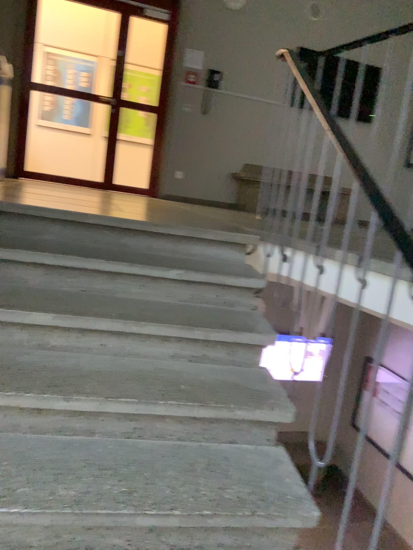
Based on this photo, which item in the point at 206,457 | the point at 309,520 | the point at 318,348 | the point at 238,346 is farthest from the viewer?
the point at 238,346

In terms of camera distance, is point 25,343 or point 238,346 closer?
point 25,343

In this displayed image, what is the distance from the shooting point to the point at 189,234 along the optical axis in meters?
2.34

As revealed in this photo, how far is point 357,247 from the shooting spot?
2.12m

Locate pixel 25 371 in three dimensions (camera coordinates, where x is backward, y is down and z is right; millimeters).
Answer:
(-1536, 344, -602)

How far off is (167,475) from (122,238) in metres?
1.20

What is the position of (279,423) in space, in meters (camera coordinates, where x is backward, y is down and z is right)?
(-1.51, 0.51, 0.24)

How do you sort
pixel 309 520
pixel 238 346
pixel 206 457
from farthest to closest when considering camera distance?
1. pixel 238 346
2. pixel 206 457
3. pixel 309 520

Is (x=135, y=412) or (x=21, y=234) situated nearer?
(x=135, y=412)

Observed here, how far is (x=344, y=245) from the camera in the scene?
1798 millimetres

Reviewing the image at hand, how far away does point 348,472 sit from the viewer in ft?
4.06

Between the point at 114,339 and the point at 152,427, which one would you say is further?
the point at 114,339

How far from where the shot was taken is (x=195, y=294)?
80.7 inches

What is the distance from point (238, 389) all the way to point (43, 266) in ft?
3.25

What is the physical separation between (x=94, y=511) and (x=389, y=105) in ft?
6.07

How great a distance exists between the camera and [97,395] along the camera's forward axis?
58.0 inches

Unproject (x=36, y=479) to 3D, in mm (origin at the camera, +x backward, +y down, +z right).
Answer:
(-1257, 576, -463)

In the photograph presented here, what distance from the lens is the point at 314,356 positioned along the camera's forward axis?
1568mm

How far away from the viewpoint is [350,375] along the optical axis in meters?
1.25

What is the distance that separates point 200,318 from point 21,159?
3.05 metres

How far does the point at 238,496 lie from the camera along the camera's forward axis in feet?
4.32

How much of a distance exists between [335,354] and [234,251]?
1.12 metres

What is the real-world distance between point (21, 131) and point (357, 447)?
12.8 ft
